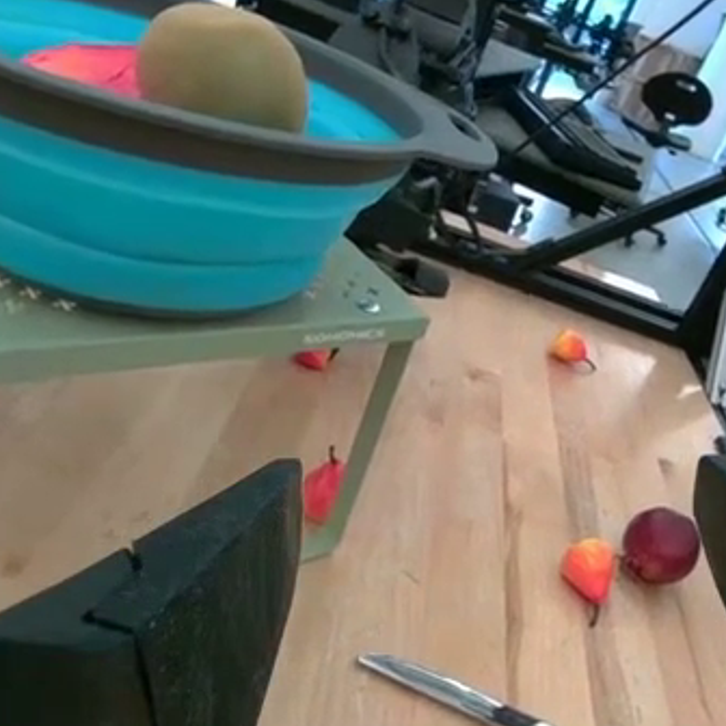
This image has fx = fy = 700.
Prompt: distance from fingertips to the blue bowl at (124, 180)? (Unit: inches)
Response: 5.2 inches

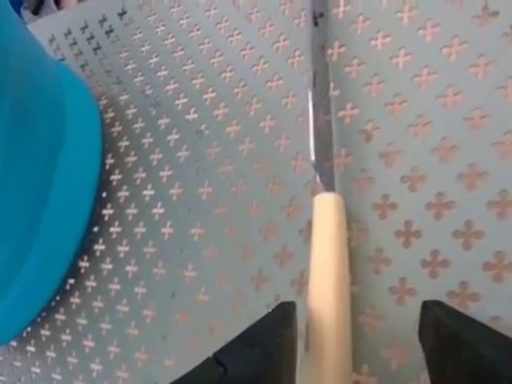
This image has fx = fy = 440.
Prompt: distance from fingertips to the thin pale cream stick at (328, 309)? (Unit: inches)
Response: 0.4 inches

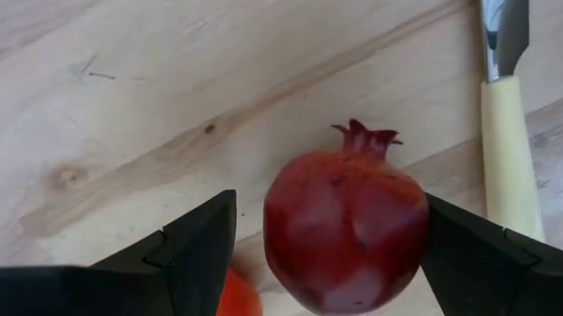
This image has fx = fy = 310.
Prompt: distance from fingertips to the cream handle? (Unit: inches)
Response: 2.6 inches

